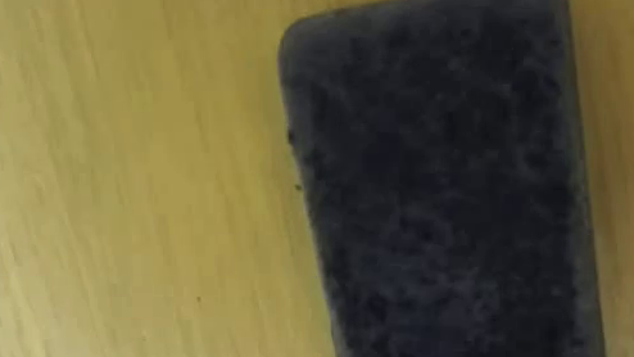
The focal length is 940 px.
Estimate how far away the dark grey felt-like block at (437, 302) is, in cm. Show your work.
Physical size ≈ 4.8 cm
Edge pixels: (331, 314), (597, 285)
Size in pixels = √((597 - 331)² + (314 - 285)²) = 268 px
Depth = focal length × physical size / size in pixels = 940 × 4.8 / 268 = 16.8 cm
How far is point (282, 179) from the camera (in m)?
0.205
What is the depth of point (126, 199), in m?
0.215
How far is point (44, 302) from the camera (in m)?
0.229
